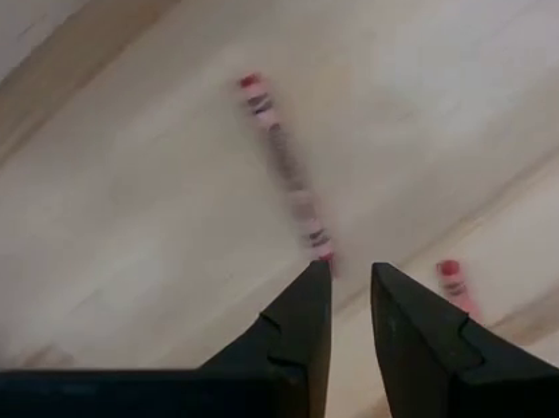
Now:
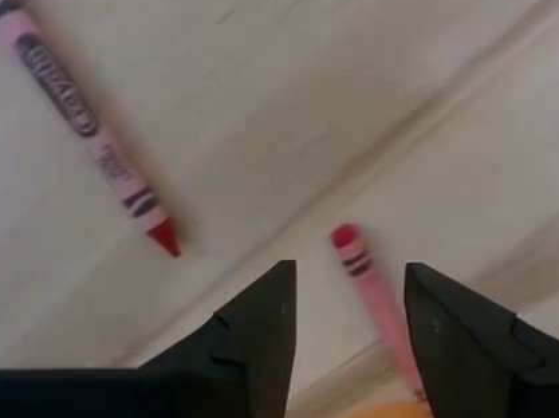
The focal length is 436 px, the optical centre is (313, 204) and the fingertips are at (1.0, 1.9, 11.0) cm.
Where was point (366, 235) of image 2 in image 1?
[462, 268]
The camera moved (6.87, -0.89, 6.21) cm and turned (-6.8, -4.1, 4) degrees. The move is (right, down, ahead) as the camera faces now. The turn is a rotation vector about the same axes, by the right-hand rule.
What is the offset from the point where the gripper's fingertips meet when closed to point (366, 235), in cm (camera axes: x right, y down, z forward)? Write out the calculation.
In image 1: (462, 268)
Lens distortion: small
Corrected for the turn = (462, 268) rotated by (6.8, 4.1, -4) degrees = (499, 205)
Parallax in x = 499 − 366 = 133 px
Pixels from centre = 499 − 313 = 186 px
Depth = (focal length × move right − pixels from centre × move ahead) / parallax = (436 × 6.87 − 186 × 6.21) / 133 = (2995.32 − 1155.06) / 133 = 1840.26 / 133 = 13.8 cm
Right of the camera = (x − centre x) × depth / focal length = (366 − 313) × 13.8 / 436 = 1.7 cm
Down from the camera = (y − centre y) × depth / focal length = (235 − 204) × 13.8 / 436 = 1.0 cm
Offset = (right, down, depth) − fingertips = (1.7, 1.0, 13.8) − (1.0, 1.9, 11.0) = (0.7, -0.9, 2.8) cm
Is that point where the fingertips would close? no
